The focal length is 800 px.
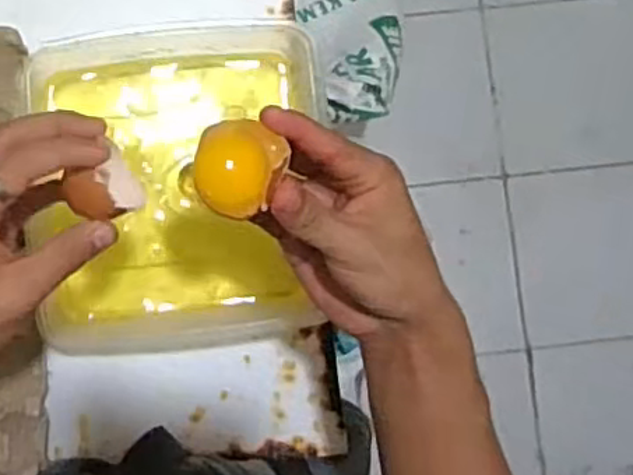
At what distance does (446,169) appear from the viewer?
143.0cm

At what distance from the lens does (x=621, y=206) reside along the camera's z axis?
1.504 metres

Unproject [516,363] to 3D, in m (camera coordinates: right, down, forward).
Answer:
(0.325, 0.210, 1.461)

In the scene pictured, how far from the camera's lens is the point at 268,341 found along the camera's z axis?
1.952 ft

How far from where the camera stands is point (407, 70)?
141.5 centimetres

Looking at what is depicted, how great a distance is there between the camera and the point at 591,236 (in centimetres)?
150.9

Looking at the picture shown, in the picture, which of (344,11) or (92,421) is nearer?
(92,421)

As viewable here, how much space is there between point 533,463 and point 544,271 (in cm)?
32.5

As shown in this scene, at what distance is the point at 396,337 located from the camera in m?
0.419

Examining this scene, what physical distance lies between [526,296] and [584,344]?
12.7 centimetres

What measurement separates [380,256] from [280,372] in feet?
0.783

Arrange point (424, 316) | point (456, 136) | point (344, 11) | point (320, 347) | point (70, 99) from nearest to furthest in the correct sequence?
point (424, 316) → point (70, 99) → point (320, 347) → point (344, 11) → point (456, 136)

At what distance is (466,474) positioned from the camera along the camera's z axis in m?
0.430

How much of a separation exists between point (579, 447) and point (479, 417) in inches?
47.01

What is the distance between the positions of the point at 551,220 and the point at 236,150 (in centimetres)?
121.8

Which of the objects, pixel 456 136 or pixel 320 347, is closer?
pixel 320 347

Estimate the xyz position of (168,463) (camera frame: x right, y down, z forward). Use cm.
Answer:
(-9.5, 14.3, 50.8)

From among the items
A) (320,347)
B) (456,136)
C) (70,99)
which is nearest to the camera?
(70,99)

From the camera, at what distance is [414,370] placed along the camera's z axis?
42.4cm

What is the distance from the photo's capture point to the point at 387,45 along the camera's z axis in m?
1.170

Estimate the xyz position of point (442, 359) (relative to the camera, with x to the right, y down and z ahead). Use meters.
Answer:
(0.059, 0.060, 0.419)

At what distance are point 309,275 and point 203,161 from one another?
0.097 m

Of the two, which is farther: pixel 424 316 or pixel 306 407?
pixel 306 407
